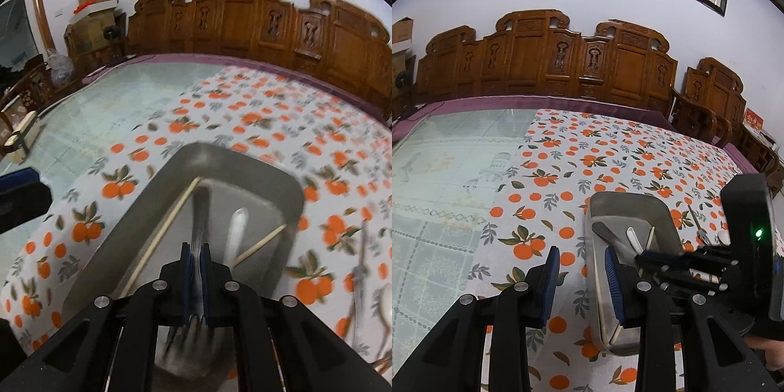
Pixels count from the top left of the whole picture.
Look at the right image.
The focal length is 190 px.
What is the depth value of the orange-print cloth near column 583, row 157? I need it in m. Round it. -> ~0.41 m
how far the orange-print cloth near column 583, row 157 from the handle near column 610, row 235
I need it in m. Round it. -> ~0.21 m
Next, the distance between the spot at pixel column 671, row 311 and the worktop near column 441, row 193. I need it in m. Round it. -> ~0.39 m
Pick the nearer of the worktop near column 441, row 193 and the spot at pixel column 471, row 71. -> the worktop near column 441, row 193
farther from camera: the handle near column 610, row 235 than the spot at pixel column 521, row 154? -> no
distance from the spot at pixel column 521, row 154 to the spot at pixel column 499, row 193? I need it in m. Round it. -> ~0.13 m
